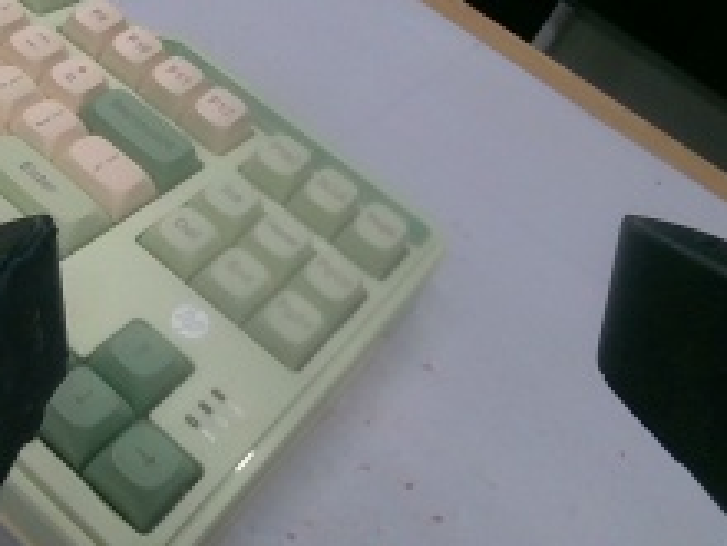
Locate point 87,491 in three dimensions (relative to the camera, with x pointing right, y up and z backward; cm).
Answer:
(-5.8, -4.6, -14.7)

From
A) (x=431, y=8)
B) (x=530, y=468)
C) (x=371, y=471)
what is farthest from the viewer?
(x=431, y=8)

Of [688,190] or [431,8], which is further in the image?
[431,8]

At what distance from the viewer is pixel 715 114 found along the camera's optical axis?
1.584 metres

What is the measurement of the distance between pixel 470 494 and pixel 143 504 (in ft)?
0.355

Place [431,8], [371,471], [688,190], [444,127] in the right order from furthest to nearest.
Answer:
[431,8], [688,190], [444,127], [371,471]

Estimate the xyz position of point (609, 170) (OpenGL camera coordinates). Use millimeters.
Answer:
(132, 56, -406)

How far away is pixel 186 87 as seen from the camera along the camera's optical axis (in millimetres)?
227

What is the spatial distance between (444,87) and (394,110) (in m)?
0.051

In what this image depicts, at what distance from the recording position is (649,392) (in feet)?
0.310

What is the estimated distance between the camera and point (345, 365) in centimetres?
19.8

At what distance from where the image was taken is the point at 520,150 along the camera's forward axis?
1.241 feet

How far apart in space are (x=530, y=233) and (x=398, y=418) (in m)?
0.137

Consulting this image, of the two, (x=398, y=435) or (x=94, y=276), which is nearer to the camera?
(x=94, y=276)

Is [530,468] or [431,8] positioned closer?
[530,468]

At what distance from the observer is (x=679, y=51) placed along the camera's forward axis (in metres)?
1.555

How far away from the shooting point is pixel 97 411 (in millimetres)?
152

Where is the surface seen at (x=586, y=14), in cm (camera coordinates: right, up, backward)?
(48.0, 56.2, -159.9)

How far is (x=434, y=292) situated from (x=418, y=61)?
0.173m

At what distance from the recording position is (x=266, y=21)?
35.9cm

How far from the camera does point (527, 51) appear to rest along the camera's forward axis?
1.716 feet

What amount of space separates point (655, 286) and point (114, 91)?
0.176 metres

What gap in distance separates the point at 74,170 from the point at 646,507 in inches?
8.28
